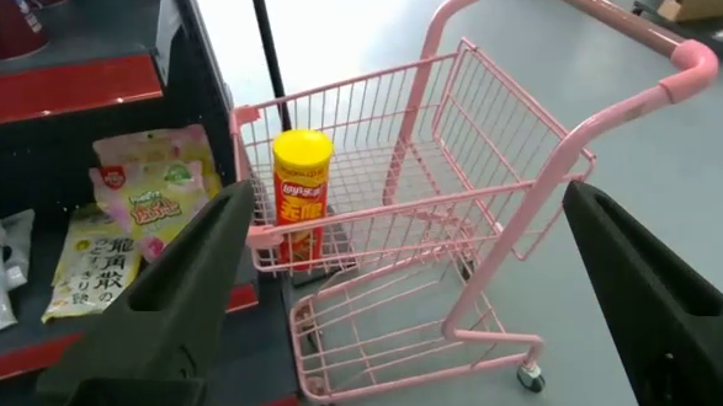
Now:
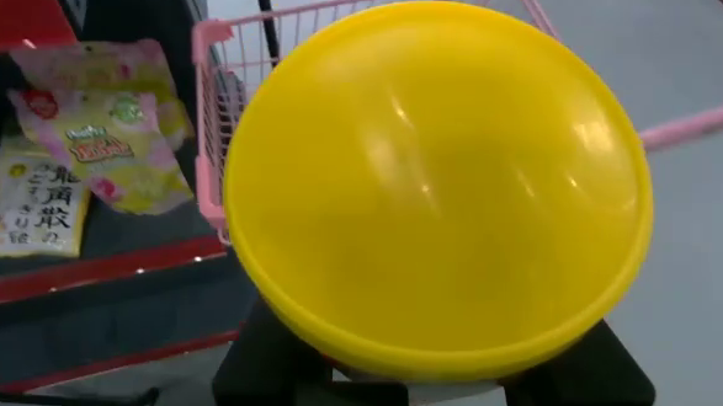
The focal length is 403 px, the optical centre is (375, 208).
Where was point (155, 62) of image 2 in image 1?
[200, 142]
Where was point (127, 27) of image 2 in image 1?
[177, 123]
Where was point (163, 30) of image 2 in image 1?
[204, 123]
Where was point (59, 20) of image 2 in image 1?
[152, 82]
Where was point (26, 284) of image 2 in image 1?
[82, 340]
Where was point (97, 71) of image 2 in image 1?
[155, 153]
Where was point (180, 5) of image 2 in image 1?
[218, 102]
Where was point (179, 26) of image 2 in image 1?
[216, 118]
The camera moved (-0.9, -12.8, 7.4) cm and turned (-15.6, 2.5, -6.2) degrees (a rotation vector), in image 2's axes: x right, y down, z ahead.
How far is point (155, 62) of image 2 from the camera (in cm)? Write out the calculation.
Match in image 1: (200, 142)
Lens distortion: small
Without the rotation = (200, 142) rotated by (15.6, -2.5, 6.2) degrees = (176, -4)
Parallax in y = -4 − 62 = -66 px
Pixels from centre = -4 − 208 = -212 px
Depth = (focal length × move down − pixels from centre × move ahead) / parallax = (403 × (-12.8) − (-212) × 7.4) / (-66) = (-5158.4 − (-1568.8)) / (-66) = -3589.6 / (-66) = 54.4 cm
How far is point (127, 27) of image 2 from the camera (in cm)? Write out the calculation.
Match in image 1: (177, 123)
Lens distortion: small
Without the rotation = (177, 123) rotated by (15.6, -2.5, 6.2) degrees = (149, -32)
Parallax in y = -32 − 27 = -59 px
Pixels from centre = -32 − 208 = -240 px
Depth = (focal length × move down − pixels from centre × move ahead) / parallax = (403 × (-12.8) − (-240) × 7.4) / (-59) = (-5158.4 − (-1776)) / (-59) = -3382.4 / (-59) = 57.3 cm
